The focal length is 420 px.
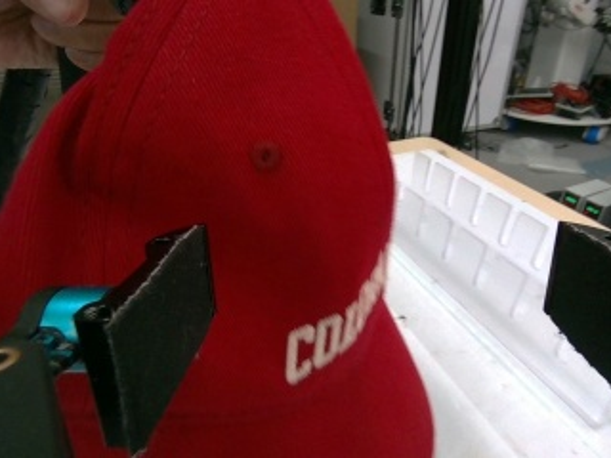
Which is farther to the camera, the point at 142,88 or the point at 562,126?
the point at 562,126

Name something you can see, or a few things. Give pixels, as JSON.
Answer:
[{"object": "clear compartment tray", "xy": [506, 250]}]

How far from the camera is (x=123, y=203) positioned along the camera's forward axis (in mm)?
132

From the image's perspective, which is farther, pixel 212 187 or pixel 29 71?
pixel 29 71

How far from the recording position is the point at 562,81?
9.085ft

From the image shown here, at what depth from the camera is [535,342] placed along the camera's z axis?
269mm

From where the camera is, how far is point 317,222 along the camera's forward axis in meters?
0.140

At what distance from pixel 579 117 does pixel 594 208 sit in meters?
1.420

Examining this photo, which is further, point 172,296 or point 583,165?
point 583,165

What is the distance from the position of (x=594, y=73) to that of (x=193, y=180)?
3762 millimetres

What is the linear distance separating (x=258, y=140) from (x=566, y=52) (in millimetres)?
3295

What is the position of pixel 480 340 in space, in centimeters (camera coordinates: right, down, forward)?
(13.1, 8.4, 30.2)

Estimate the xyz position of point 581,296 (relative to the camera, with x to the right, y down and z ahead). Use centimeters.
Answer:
(6.1, 1.5, 8.7)

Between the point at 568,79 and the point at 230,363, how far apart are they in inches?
134.76

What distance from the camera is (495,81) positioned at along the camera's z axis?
235.2 centimetres

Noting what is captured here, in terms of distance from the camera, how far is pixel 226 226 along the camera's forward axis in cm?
13.6

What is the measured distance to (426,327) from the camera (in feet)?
1.038

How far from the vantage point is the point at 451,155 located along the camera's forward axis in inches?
25.45
